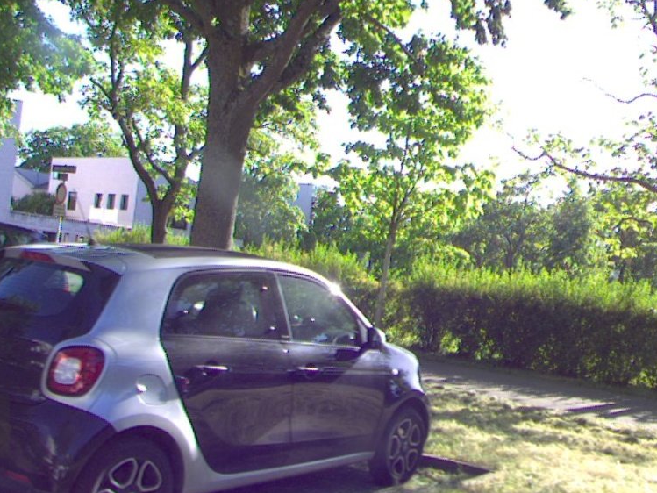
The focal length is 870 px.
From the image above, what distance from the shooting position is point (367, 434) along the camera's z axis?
597 centimetres

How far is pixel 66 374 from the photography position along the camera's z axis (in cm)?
439

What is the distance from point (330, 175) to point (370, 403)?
14.2 metres

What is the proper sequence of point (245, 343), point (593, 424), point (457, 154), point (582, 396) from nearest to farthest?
1. point (245, 343)
2. point (593, 424)
3. point (582, 396)
4. point (457, 154)

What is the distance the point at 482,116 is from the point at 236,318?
10.8 metres

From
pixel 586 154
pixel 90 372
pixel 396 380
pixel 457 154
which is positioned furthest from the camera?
pixel 457 154

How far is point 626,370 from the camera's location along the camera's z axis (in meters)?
16.1

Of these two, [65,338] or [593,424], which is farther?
[593,424]

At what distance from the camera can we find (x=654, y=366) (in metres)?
15.9

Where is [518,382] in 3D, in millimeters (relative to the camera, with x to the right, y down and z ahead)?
(3382, 2302, 14969)

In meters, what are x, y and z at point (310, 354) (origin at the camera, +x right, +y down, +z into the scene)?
(-0.10, 0.67, 5.58)

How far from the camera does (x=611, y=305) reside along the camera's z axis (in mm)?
16002

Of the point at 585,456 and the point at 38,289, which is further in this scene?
the point at 585,456

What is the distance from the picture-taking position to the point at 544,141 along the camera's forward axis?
1582cm

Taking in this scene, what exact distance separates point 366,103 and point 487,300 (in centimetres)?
462

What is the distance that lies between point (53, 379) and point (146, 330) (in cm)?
51

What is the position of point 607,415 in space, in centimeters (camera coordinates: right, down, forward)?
(400, 232, 1195)

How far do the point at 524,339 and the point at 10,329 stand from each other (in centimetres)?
1404

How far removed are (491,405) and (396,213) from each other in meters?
8.88

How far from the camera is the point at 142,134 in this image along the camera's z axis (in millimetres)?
24441

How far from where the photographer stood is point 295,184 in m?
73.9

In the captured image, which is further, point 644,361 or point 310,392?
point 644,361

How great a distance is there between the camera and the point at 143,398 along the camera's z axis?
14.6 ft
